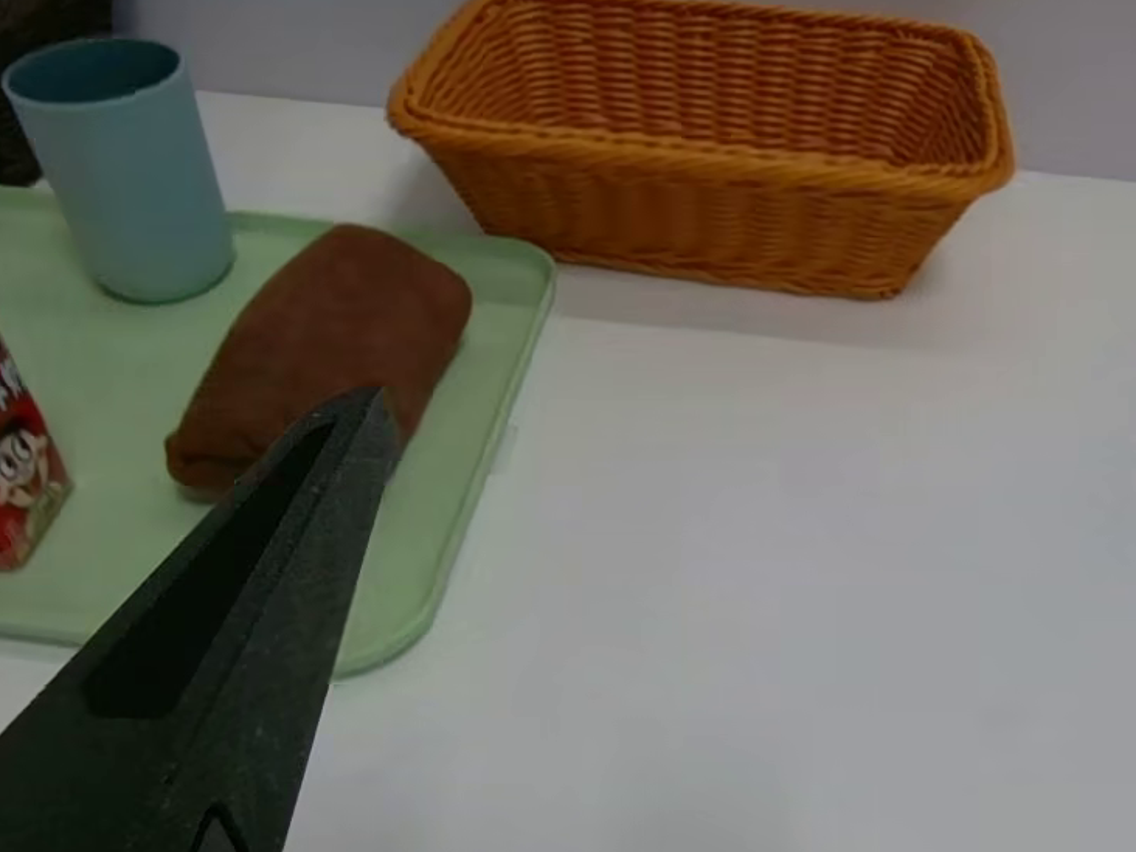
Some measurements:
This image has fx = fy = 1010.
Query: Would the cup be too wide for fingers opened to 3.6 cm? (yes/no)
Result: Yes
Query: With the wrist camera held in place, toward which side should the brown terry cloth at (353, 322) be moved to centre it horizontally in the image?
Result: Right
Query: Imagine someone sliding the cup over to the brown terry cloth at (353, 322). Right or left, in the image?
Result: Right
